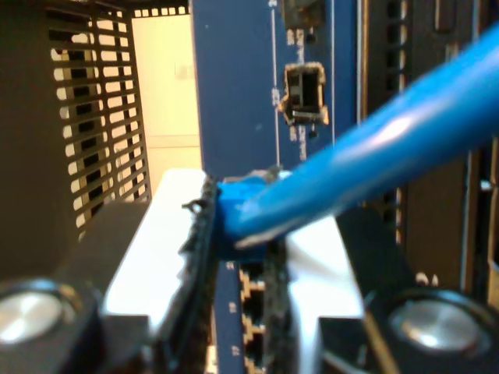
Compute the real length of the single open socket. 1.6 cm
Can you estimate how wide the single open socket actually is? 1.0 cm
